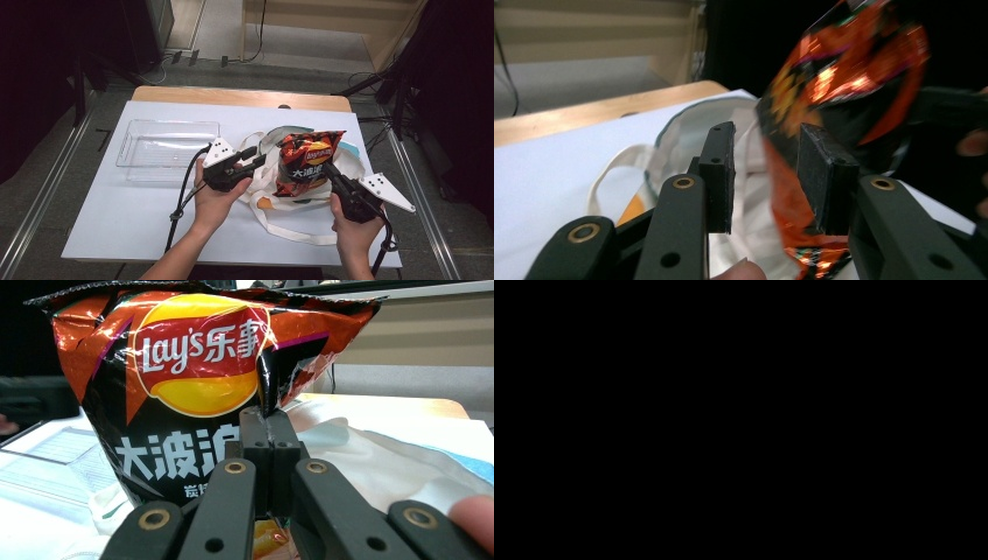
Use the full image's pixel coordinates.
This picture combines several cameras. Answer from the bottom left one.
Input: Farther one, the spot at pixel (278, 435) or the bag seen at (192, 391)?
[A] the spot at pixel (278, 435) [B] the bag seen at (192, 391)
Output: [B] the bag seen at (192, 391)
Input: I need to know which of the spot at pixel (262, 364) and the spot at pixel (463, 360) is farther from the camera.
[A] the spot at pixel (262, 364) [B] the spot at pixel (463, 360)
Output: [B] the spot at pixel (463, 360)
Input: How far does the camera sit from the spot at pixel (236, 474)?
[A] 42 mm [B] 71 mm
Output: [B] 71 mm
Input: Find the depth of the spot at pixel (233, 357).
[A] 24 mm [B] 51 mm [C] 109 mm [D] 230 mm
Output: [C] 109 mm
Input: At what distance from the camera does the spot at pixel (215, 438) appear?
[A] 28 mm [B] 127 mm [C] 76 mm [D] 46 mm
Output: [B] 127 mm
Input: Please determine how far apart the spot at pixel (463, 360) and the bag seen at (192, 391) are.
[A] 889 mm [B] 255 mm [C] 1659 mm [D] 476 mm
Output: [C] 1659 mm
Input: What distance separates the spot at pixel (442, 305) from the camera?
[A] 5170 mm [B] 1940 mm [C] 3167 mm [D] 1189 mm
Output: [D] 1189 mm
